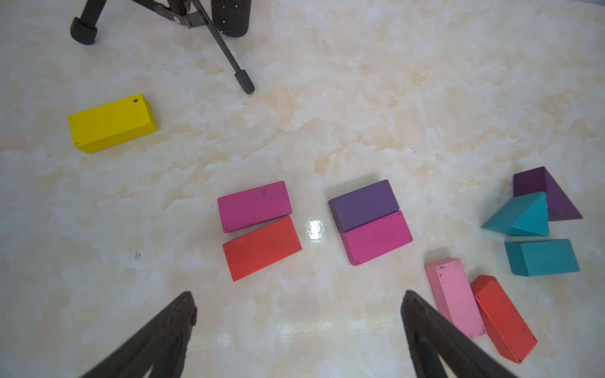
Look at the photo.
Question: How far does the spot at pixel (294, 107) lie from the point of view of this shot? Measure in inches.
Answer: 8.9 in.

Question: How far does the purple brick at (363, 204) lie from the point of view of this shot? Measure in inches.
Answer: 7.7 in.

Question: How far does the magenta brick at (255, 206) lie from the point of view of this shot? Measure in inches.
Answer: 7.2 in.

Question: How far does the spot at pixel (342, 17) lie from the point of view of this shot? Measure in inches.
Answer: 10.3 in.

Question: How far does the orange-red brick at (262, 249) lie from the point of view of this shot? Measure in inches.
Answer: 6.9 in.

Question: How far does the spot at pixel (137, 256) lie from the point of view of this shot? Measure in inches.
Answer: 6.9 in.

